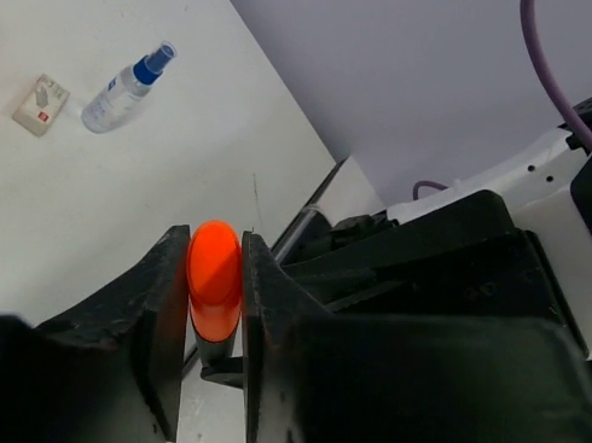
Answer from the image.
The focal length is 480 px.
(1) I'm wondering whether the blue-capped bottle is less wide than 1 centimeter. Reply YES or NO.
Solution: NO
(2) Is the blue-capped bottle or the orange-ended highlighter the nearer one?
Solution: Pretty sure it's the orange-ended highlighter.
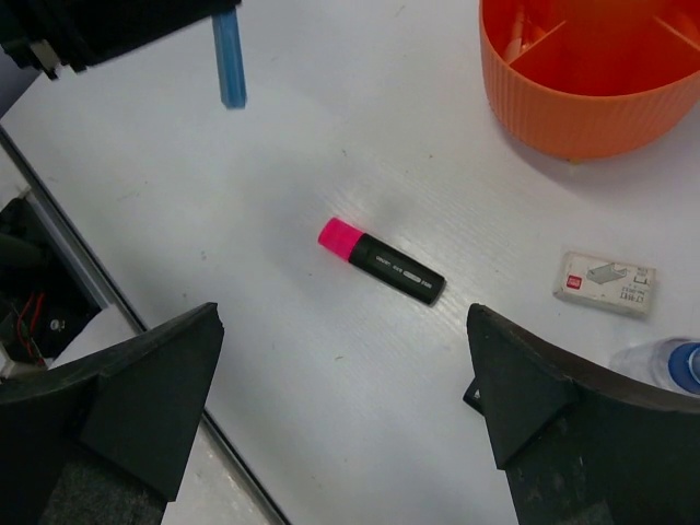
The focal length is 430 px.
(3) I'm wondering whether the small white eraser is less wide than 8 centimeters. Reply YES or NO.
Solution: YES
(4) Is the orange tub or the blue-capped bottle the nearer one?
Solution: Pretty sure it's the blue-capped bottle.
